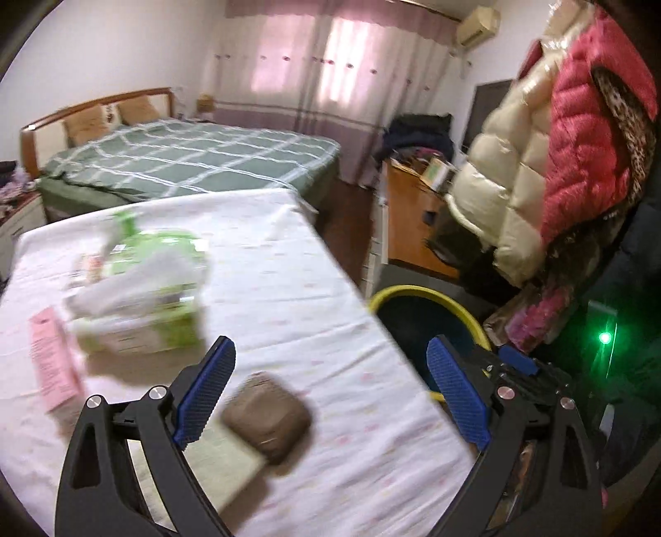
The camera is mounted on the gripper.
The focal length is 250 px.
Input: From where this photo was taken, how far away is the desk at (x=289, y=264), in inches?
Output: Approximately 14.5 inches.
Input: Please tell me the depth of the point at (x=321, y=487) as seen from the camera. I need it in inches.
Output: Approximately 6.1 inches.
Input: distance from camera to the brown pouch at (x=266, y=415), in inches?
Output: Approximately 6.9 inches.
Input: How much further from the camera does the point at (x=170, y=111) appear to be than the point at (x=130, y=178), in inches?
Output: Approximately 50.6 inches.
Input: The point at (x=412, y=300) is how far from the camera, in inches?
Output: Approximately 18.5 inches.
